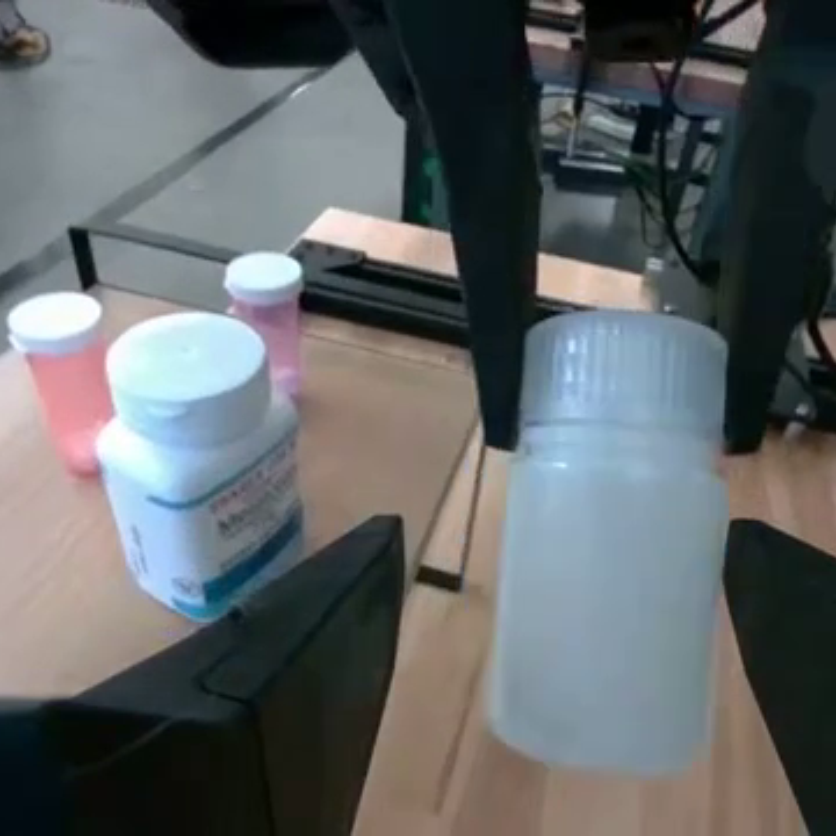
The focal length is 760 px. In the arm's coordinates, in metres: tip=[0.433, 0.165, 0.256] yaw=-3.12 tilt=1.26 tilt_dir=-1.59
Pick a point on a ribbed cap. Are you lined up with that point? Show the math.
Ribbed cap: at (623, 372)
Where the gripper would land if lowered vertically: (581, 555)
Gap right in the image ≈ 0.004 m
Gap up in the image ≈ 0.019 m
Image right, in the arm's axes = (cos(yaw), sin(yaw)) = (cos(-3.12), sin(-3.12)) = (-1.000, -0.022)
Image up, in the arm's axes = (-sin(yaw), cos(yaw)) = (0.022, -1.000)
Move = gap right · image right + gap up · image up = 0.004 · (-1.000, -0.022) + 0.019 · (0.022, -1.000) = (-0.004, -0.019) m
New position = tip + move = (0.433, 0.165) + (-0.004, -0.019) = (0.429, 0.146) m
Length of the move = √((-0.004)² + (-0.019)²) = 0.019 m
Lined up (within 0.02 m)? 0.019 < 0.02, so yes
